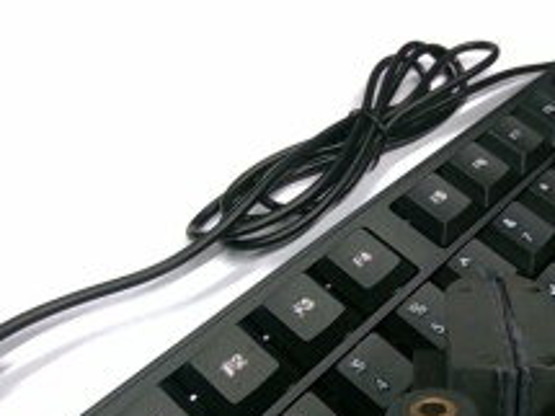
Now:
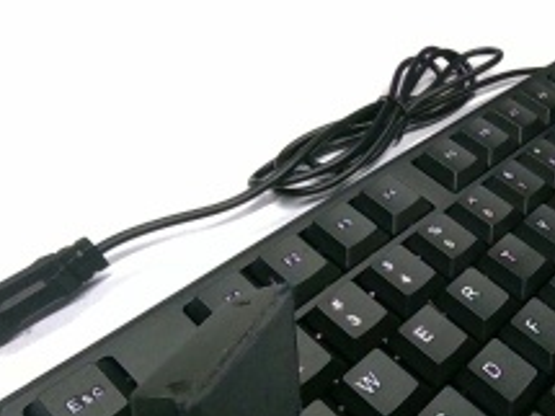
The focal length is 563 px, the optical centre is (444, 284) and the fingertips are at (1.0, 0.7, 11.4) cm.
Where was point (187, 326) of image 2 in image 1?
out of view
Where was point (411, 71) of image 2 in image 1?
[391, 73]
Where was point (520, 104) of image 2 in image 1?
[521, 122]
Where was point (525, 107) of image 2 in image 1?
[528, 126]
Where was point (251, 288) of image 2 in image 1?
[180, 413]
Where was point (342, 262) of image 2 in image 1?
[300, 361]
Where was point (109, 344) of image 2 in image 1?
out of view
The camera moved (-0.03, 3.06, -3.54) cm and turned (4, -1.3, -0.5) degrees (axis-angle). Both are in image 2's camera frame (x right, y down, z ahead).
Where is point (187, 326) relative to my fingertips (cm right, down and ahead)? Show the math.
In image 1: out of view, so can't triangulate
Depth by eye ≈ 13.6 cm
Right of the camera = (x - centre x) * depth / focal length = (187 - 444) * 13.6 / 563 = -6.2 cm
Down from the camera = (y - centre y) * depth / focal length = (326 - 284) * 13.6 / 563 = 1.0 cm
Offset = (right, down, depth) - fingertips = (-6.2, 1.0, 13.6) - (1.0, 0.7, 11.4) = (-7.2, 0.3, 2.2) cm
Is that point where the fingertips would close? no
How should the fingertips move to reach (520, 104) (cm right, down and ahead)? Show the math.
In image 1: (521, 122)
Lens distortion: small
Without the rotation = (521, 122) rotated by (-4, 1.3, 0.5) degrees = (534, 164)
Shift in y = 164 - 104 = 60 px
Pixels from centre = 164 - 284 = -120 px
Depth = (focal length * move down - pixels from centre * move ahead) / shift = (563 * 3.06 - (-120) * (-3.54)) / 60 = (1722.78 - 424.8) / 60 = 1297.98 / 60 = 21.6 cm
Right of the camera = (x - centre x) * depth / focal length = (520 - 444) * 21.6 / 563 = 2.9 cm
Down from the camera = (y - centre y) * depth / focal length = (104 - 284) * 21.6 / 563 = -6.9 cm
Offset = (right, down, depth) - fingertips = (2.9, -6.9, 21.6) - (1.0, 0.7, 11.4) = (1.9, -7.6, 10.2) cm
Is that point where the fingertips would close? no
